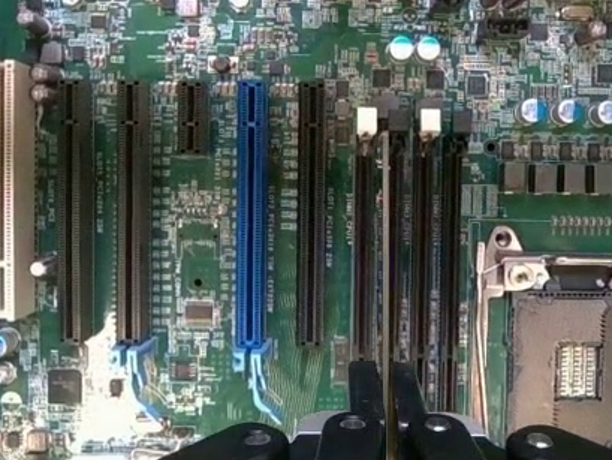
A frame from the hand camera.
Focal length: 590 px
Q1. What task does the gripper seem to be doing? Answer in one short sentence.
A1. It seems to be installing or removing a memory stick at the memory slots.

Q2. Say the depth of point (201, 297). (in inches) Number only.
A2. 8.3

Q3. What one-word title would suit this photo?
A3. Motherboard

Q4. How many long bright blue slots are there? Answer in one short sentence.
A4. There is one long bright blue slot.

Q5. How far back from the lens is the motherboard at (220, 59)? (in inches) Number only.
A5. 8.0

